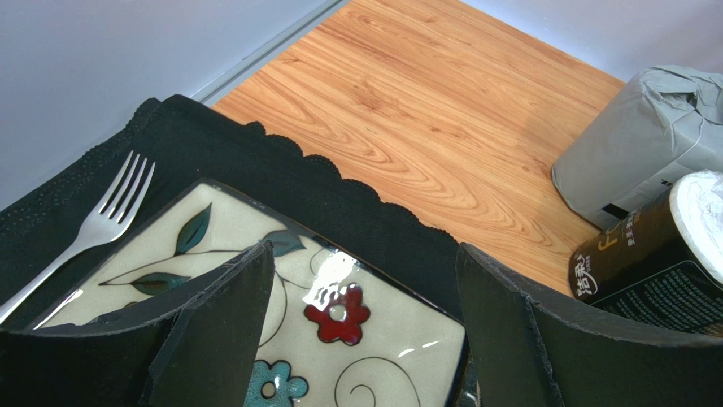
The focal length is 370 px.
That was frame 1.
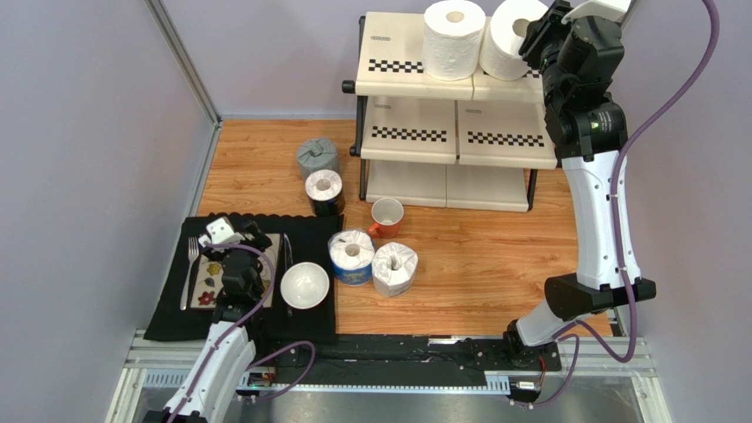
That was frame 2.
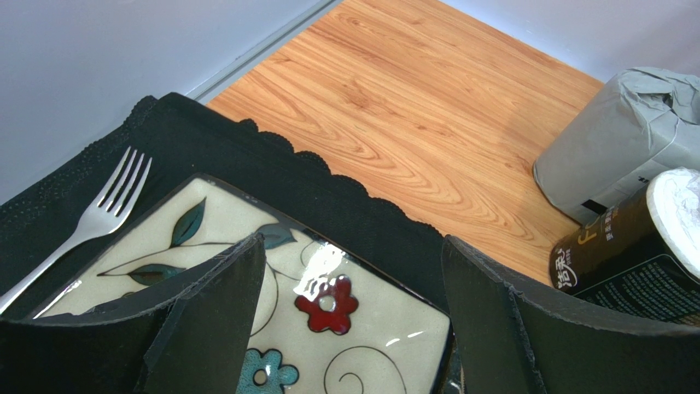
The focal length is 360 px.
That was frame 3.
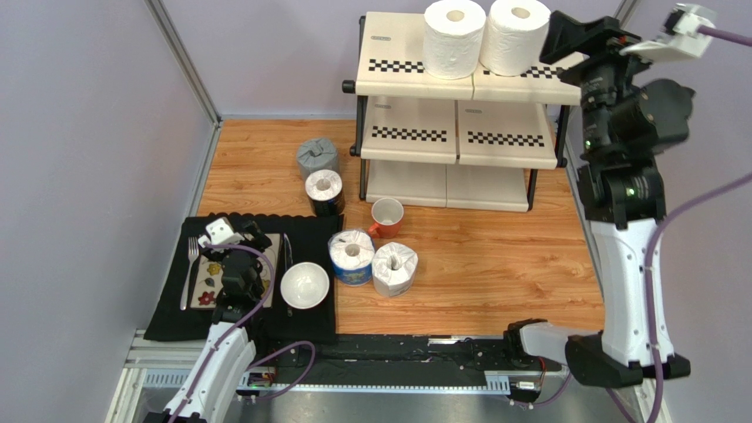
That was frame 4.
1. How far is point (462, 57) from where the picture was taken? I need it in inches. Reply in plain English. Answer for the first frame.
I'd estimate 17.4 in.
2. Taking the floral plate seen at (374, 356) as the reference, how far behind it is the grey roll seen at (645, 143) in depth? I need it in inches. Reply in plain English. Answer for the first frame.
by 1.9 in
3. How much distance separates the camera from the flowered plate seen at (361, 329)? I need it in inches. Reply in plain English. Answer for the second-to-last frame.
Somewhere near 8.8 in.
